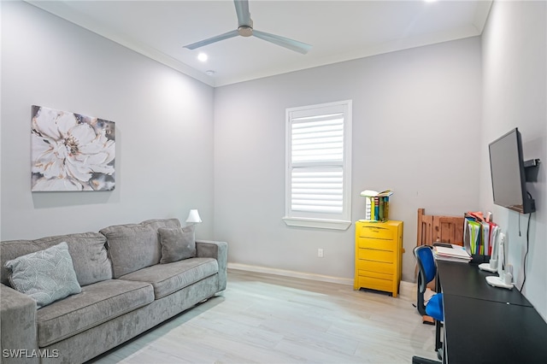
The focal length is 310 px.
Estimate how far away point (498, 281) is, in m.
1.973
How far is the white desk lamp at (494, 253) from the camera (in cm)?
230.5
